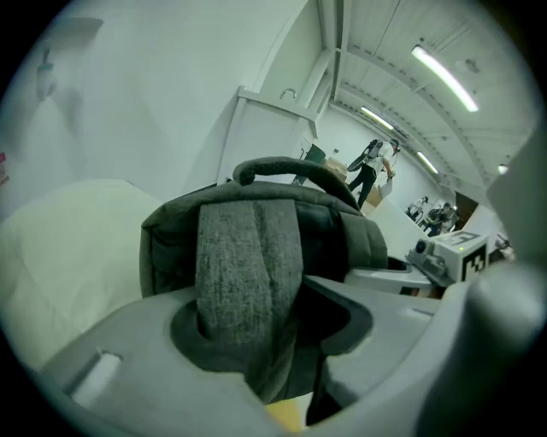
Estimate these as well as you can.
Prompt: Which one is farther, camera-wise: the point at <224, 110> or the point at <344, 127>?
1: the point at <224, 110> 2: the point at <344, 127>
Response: 2

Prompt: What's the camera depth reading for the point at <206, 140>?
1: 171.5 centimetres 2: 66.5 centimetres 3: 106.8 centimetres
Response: 2

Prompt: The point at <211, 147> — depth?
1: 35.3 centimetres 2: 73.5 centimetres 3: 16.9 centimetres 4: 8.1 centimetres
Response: 2

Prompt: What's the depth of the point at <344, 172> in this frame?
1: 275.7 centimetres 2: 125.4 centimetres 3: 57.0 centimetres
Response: 1

